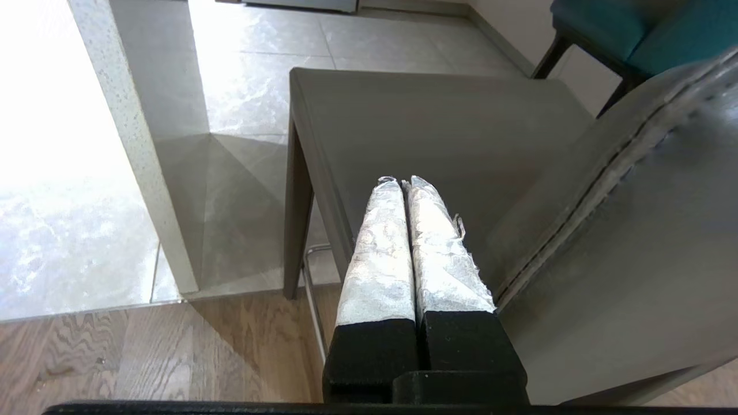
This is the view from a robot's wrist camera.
**Question:** How far is the tiled floor located at (63, 191) from me, looking through this camera?
**Answer:** About 0.97 m from the camera.

**Question:** Depth-wise, how much farther is the point at (348, 56) than the point at (147, 309)?
**Answer:** That's about 0.98 m.

**Question:** How far away does the point at (288, 58) sit from the point where this was shot?
**Answer:** About 1.67 m from the camera.

**Question:** Tell me: the point at (68, 69) or the point at (85, 199), which is nearer the camera?
**Answer:** Going with the point at (85, 199).

**Question:** How far back from the lens is the point at (280, 194)?
**Answer:** It's roughly 1.11 m from the lens.

**Question:** Roughly how far is the point at (256, 46) from the tiled floor located at (63, 191) in the actual scene?
**Answer:** About 1.04 m, straight-line.

